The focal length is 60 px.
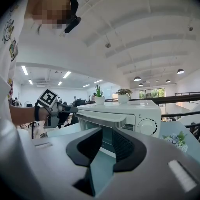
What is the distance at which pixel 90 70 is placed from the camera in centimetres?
256.5

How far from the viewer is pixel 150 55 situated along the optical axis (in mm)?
2174

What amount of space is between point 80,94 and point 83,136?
19.423 feet

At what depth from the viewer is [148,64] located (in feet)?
9.311

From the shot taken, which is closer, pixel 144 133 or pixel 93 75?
pixel 144 133

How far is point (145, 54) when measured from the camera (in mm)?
2255

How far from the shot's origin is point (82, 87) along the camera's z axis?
18.200 ft

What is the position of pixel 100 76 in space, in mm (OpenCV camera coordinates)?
(12, -1276, 3051)

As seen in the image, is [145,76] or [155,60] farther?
[145,76]

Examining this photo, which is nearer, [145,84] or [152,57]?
[152,57]

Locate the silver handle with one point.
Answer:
(105, 117)

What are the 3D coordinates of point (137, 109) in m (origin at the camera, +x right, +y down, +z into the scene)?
(0.106, 0.028, 0.142)

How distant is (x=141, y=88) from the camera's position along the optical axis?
471.7cm

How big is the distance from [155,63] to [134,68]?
61.23 inches

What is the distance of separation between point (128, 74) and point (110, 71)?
1762 mm

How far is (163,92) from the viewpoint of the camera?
351.4 centimetres

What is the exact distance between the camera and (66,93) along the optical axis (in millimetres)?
5119

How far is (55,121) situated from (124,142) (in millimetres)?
315
